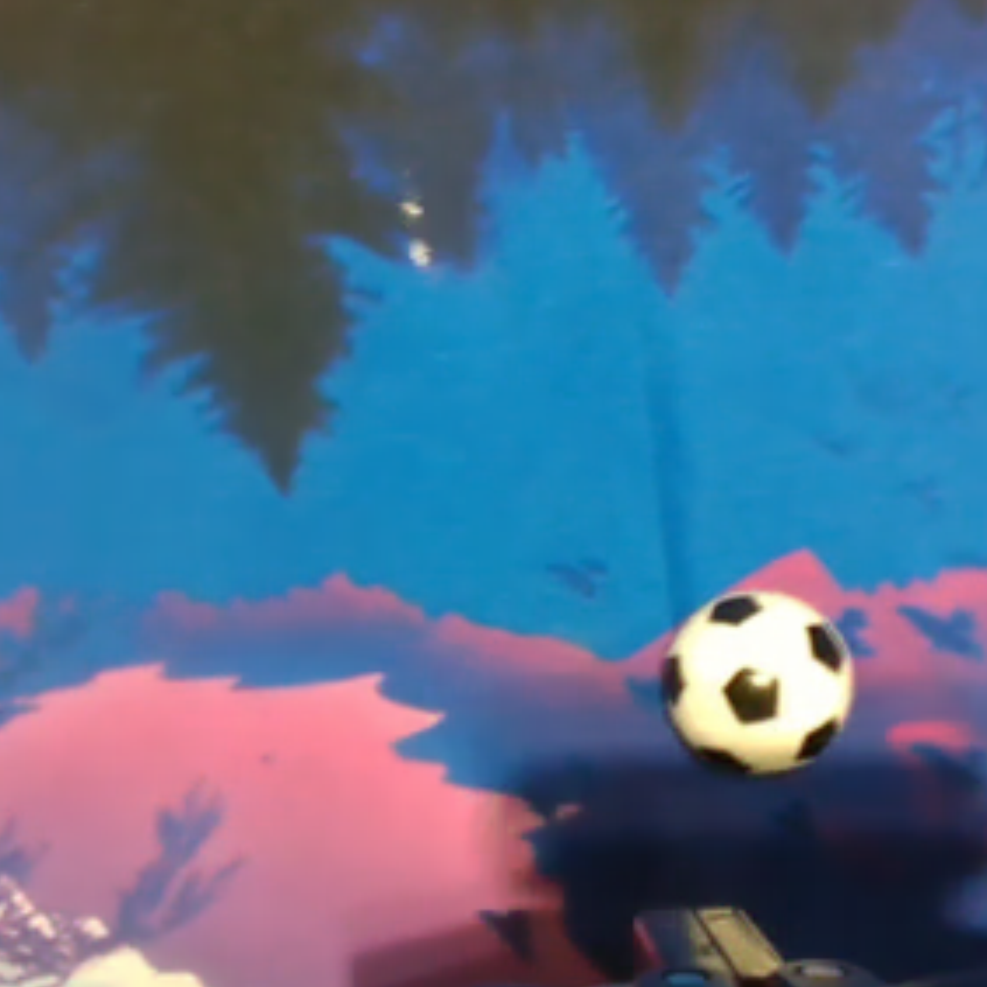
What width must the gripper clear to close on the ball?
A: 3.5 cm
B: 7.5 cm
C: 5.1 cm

A

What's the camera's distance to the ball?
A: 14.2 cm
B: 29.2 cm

B

